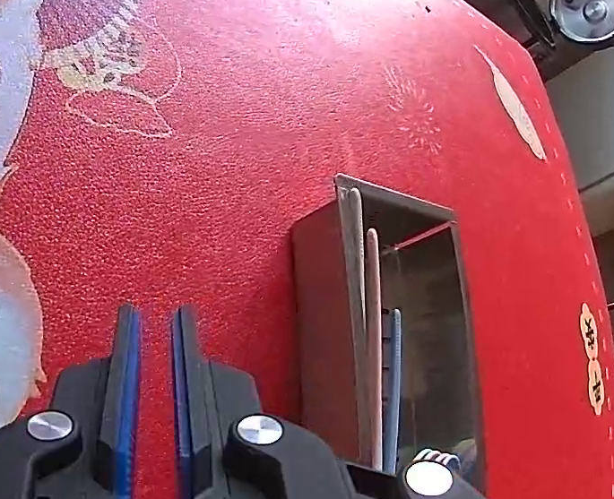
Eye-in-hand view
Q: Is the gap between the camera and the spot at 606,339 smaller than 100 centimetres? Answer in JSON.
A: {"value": true}
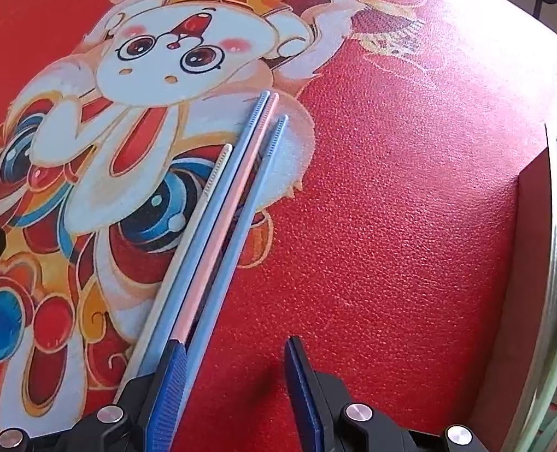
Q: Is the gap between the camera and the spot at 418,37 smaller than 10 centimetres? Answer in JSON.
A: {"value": false}
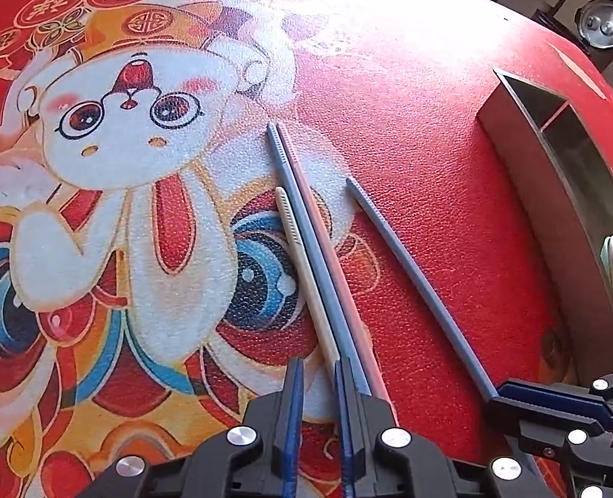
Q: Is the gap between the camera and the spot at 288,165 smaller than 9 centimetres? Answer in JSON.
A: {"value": false}
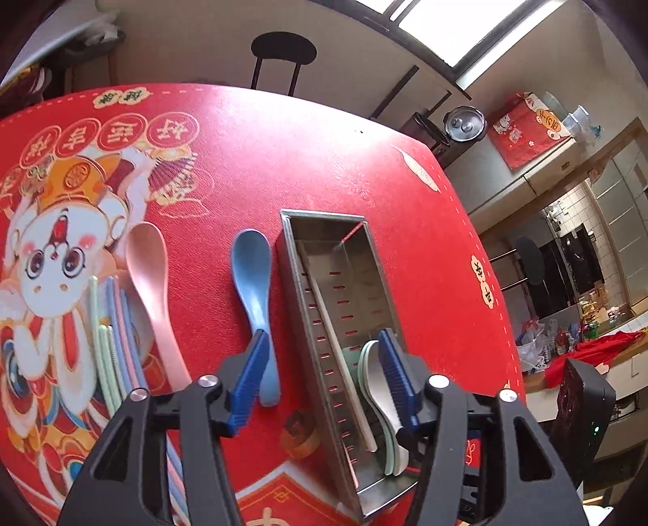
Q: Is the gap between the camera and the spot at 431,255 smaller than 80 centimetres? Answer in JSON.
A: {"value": true}
